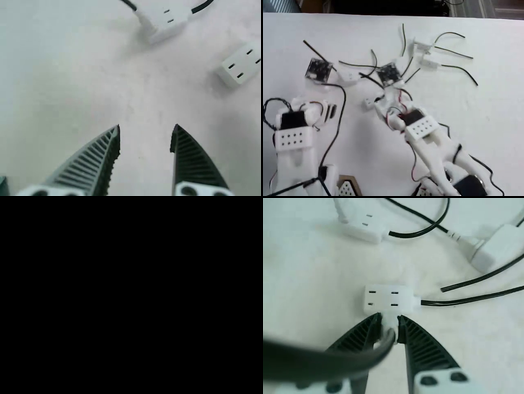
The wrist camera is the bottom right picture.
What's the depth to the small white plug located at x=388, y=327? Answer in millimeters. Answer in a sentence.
In camera coordinates, the small white plug located at x=388, y=327 has a depth of 129mm.
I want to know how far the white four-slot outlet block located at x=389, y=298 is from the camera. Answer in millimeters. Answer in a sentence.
The white four-slot outlet block located at x=389, y=298 is at a depth of 177mm.
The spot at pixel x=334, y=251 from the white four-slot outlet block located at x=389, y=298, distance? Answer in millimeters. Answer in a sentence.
A straight line from the spot at pixel x=334, y=251 to the white four-slot outlet block located at x=389, y=298 would be 93mm long.
